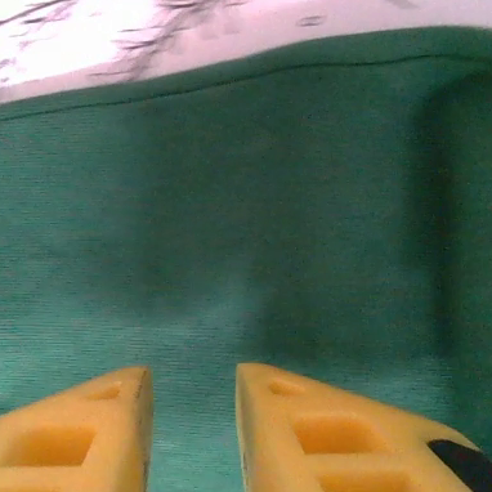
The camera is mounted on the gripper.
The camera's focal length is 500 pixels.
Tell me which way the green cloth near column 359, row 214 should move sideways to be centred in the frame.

left

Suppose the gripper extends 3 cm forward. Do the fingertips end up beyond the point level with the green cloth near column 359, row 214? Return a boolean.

True

